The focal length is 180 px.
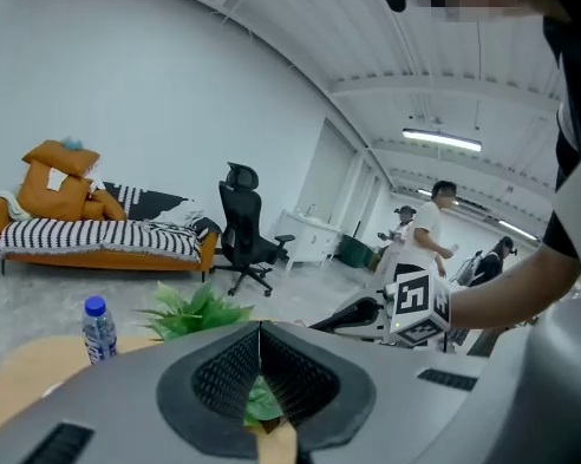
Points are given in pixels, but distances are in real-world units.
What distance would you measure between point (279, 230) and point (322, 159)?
1515mm

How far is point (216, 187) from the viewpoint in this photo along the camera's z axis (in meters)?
1.854

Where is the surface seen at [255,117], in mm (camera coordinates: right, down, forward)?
(-366, -1356, 1877)

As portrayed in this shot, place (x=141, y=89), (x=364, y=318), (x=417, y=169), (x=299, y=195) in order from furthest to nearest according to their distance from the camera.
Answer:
(x=417, y=169), (x=299, y=195), (x=141, y=89), (x=364, y=318)

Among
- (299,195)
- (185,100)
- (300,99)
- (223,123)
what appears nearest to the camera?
(185,100)

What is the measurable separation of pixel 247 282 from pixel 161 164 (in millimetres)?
1473

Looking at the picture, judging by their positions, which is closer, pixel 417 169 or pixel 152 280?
pixel 152 280

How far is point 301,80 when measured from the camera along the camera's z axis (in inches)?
83.19

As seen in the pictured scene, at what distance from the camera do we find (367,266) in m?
4.662

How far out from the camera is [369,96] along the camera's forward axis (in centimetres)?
229.5

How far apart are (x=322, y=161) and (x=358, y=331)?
3193mm

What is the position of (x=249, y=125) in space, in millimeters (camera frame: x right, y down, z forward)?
(-433, -1239, 1863)

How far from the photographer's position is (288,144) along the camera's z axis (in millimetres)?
2354

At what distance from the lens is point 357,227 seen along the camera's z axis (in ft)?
16.966

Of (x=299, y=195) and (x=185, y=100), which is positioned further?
(x=299, y=195)

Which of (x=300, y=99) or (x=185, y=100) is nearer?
(x=185, y=100)

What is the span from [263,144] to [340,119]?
180.4cm

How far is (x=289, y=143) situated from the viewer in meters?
2.363

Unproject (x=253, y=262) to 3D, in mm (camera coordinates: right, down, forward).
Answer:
(-313, 264, 1487)

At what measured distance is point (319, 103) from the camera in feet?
8.143

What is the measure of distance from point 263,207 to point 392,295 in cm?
226.9

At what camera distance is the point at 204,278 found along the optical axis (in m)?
1.537

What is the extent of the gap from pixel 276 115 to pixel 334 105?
1.297 metres
